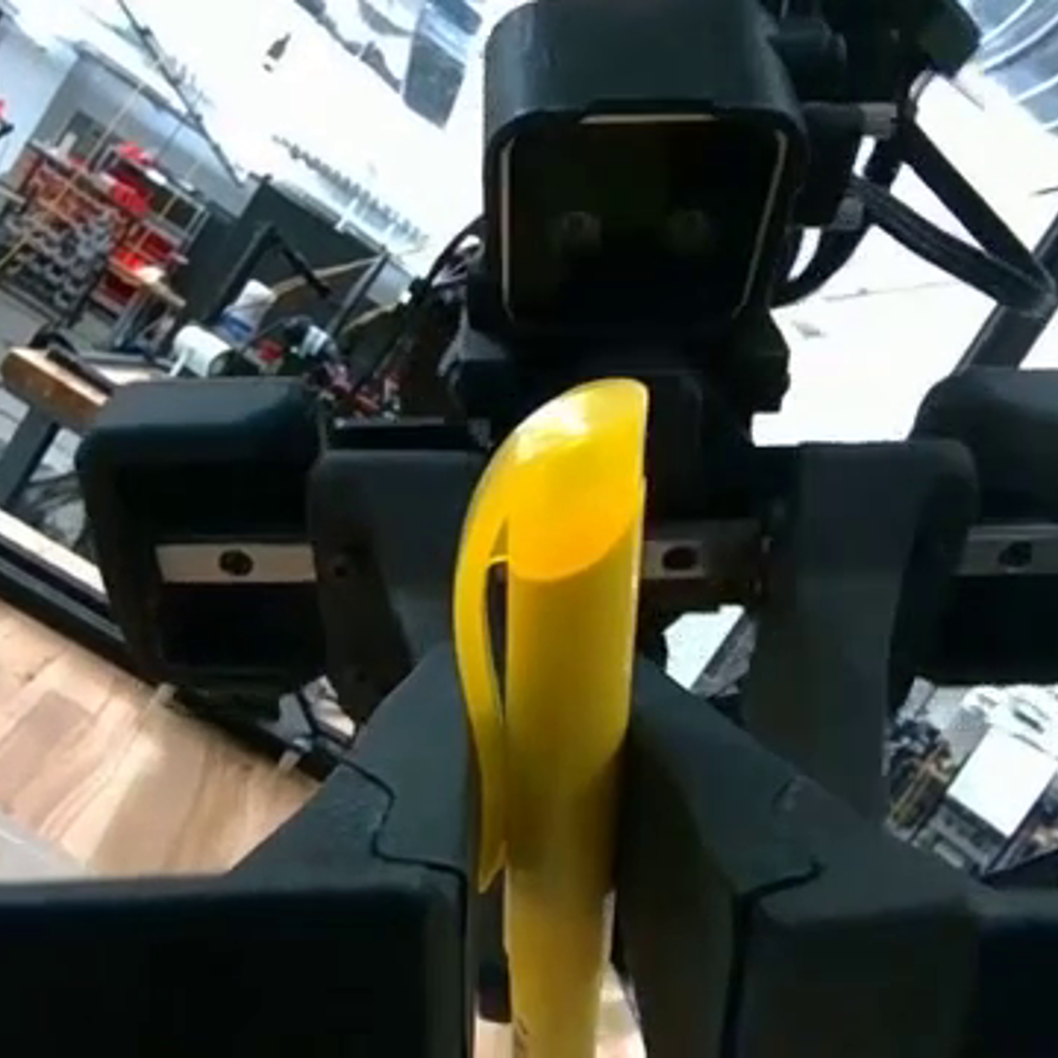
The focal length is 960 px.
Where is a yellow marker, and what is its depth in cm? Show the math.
Pixel: (556, 515)
Edge pixels: (472, 711), (624, 721)
Span in the image = sqrt((624 - 472)^2 + (721 - 711)^2) = 152 px
Physical span ≈ 1.4 cm
Depth = focal length * physical span / span in the image = 960 * 1.4 / 152 = 8.8 cm
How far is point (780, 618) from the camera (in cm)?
14.5
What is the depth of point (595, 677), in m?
0.085
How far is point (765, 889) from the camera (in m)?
0.062
